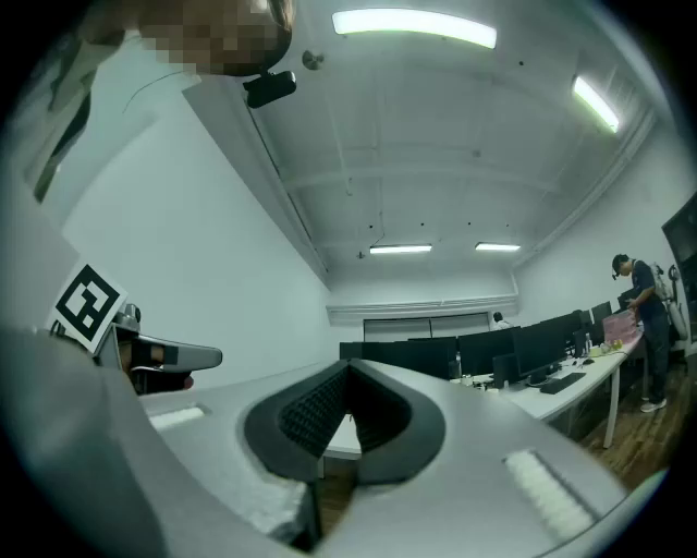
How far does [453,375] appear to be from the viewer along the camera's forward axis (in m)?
1.28

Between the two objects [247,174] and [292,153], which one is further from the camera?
[292,153]

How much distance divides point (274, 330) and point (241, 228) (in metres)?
1.16

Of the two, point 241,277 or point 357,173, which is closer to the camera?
point 241,277

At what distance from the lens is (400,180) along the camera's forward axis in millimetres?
2381

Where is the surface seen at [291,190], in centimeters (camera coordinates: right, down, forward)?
(-95.8, -148.5, 247.9)

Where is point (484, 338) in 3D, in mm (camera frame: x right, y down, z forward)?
(1198, 526, 1172)

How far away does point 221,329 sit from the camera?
1041mm

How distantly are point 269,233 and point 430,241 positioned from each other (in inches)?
133.22

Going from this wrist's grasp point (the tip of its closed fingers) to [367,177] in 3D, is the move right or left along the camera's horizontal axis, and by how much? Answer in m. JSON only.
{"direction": "right", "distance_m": 0.309}

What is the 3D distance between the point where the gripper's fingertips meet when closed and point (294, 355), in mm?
2404

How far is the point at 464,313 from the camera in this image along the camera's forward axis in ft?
12.39

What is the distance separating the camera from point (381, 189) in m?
2.56

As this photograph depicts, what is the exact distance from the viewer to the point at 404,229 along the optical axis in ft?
10.96

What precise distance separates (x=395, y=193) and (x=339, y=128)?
1391 millimetres

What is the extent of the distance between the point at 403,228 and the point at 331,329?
2.98 metres

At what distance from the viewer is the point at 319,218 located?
3211mm

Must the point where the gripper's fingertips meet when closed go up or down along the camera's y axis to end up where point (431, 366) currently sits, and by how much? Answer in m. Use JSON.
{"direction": "down", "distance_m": 0.475}

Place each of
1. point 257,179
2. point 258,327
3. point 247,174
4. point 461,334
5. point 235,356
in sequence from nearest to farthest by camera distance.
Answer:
point 235,356, point 258,327, point 247,174, point 257,179, point 461,334

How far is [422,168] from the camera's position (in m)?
1.97

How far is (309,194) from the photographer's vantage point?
8.922ft

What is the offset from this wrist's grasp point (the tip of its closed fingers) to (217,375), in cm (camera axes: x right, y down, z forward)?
(-95.4, 65.3, 80.6)

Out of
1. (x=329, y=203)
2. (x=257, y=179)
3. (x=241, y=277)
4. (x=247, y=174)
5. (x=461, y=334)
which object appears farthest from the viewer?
(x=461, y=334)

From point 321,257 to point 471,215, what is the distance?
3.55 meters

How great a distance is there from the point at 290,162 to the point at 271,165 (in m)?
0.34

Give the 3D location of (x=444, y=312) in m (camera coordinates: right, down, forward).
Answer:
(2.437, 0.842, 3.795)

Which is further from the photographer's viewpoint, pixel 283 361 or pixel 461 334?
pixel 461 334
